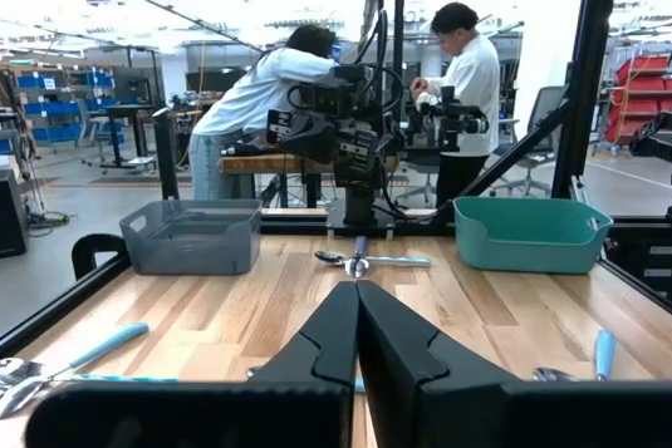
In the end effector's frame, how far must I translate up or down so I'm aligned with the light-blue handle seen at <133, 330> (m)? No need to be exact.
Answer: It's 0.21 m down in the gripper's frame.
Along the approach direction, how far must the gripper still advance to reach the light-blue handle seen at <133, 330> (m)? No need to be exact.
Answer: That'd be 0.29 m.
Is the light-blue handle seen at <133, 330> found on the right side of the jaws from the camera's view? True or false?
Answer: False
